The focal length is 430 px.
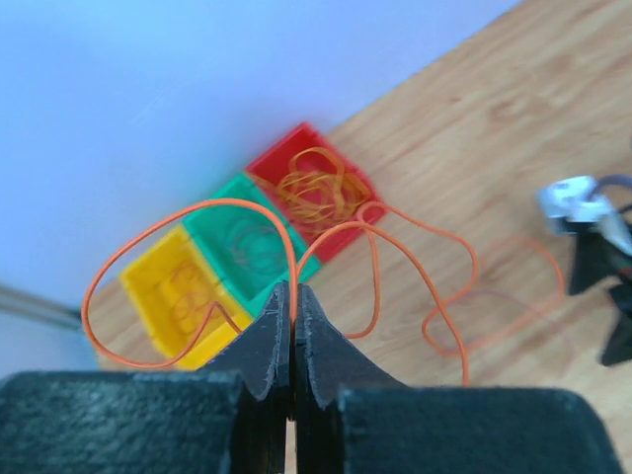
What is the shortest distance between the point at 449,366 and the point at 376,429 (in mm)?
552

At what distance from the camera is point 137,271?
630mm

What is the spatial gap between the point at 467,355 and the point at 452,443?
1.818 ft

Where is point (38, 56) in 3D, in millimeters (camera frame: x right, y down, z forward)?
(-275, -178, 407)

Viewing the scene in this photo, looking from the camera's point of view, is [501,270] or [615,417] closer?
[615,417]

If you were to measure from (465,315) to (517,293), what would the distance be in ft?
0.23

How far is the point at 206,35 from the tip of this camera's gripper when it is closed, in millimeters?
435

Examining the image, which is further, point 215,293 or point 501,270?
point 215,293

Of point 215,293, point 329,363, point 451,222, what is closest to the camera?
point 329,363

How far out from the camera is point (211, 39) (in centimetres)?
49.2

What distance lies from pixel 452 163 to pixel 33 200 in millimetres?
580

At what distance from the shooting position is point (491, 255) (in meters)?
0.58

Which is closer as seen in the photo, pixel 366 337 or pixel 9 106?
pixel 9 106

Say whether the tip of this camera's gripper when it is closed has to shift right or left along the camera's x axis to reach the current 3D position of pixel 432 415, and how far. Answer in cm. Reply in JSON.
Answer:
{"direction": "right", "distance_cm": 1.7}

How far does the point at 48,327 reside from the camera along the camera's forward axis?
668 millimetres

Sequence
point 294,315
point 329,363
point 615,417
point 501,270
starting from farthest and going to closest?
point 501,270 → point 615,417 → point 294,315 → point 329,363

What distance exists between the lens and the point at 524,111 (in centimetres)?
65.0

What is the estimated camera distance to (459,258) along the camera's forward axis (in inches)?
23.17

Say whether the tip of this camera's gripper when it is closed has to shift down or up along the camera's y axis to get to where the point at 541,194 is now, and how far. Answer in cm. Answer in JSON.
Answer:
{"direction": "up", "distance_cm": 5.7}

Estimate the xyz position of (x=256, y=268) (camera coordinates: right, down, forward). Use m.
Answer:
(-0.093, 0.048, 0.655)

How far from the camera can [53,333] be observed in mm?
669

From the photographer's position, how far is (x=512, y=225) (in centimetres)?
58.8

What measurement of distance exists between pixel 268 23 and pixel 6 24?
27.2 cm

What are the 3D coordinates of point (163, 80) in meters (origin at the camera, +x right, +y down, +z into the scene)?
(-0.181, -0.185, 0.497)

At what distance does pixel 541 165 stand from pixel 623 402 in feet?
1.03

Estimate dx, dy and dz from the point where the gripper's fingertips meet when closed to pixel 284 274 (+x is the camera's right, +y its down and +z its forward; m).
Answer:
(-0.039, 0.036, 0.487)

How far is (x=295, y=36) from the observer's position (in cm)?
54.9
